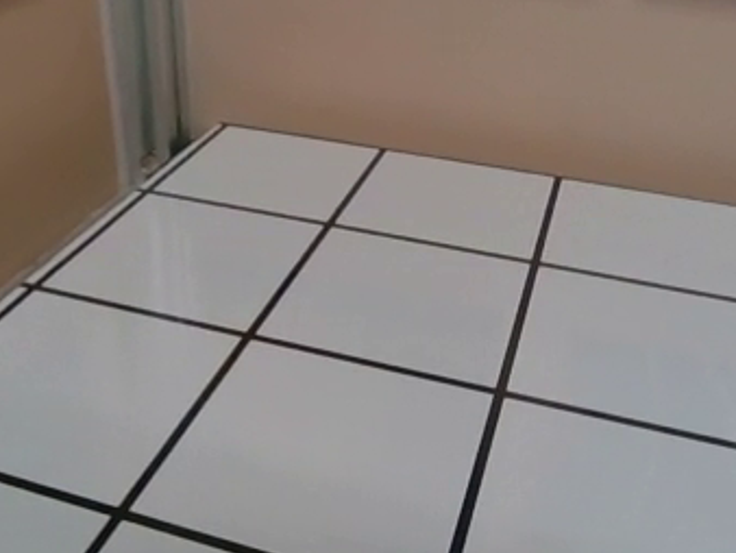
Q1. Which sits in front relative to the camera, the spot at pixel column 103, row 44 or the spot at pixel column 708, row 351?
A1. spot at pixel column 708, row 351

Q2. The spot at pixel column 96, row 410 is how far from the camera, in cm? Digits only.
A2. 29.9

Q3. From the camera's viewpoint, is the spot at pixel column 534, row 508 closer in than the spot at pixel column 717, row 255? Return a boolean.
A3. True

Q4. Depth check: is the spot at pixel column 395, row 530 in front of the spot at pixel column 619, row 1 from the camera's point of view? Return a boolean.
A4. True

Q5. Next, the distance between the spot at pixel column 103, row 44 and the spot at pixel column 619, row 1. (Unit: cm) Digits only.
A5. 28.0

